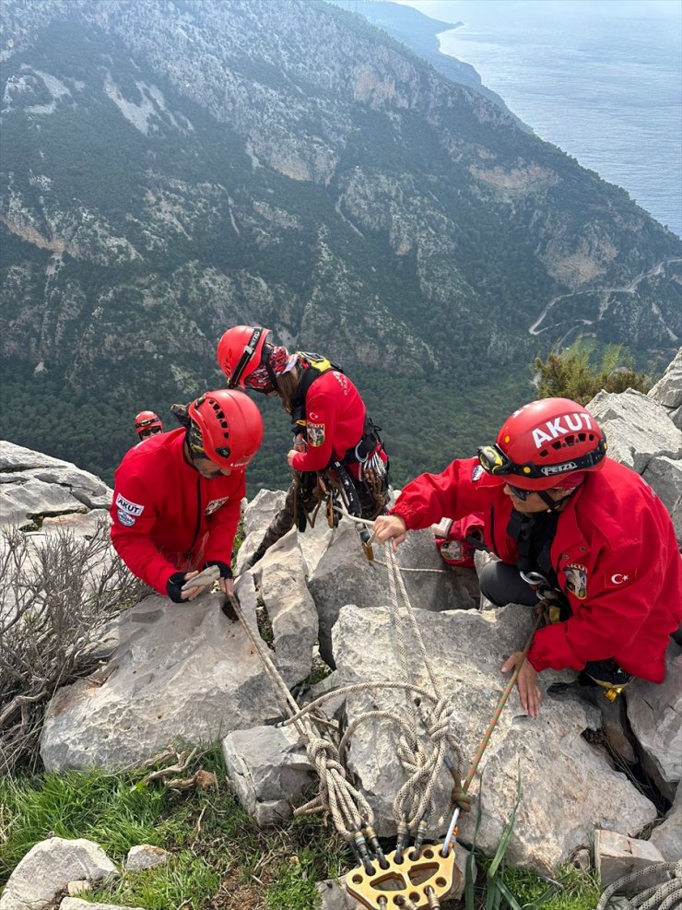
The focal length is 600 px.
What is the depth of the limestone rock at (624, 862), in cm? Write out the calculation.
Edge pixels: (594, 858), (663, 859)
Real size ≈ 30.5 cm
Apparent size = sqrt((663 - 594)^2 + (859 - 858)^2) = 69 px
Distance = focal length * real size / apparent size = 600 * 30.5 / 69 = 265.2 cm
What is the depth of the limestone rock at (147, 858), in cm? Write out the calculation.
Edge pixels: (124, 863), (170, 854)
Real size ≈ 21.2 cm
Apparent size = sqrt((170 - 124)^2 + (863 - 854)^2) = 47 px
Distance = focal length * real size / apparent size = 600 * 21.2 / 47 = 270.6 cm
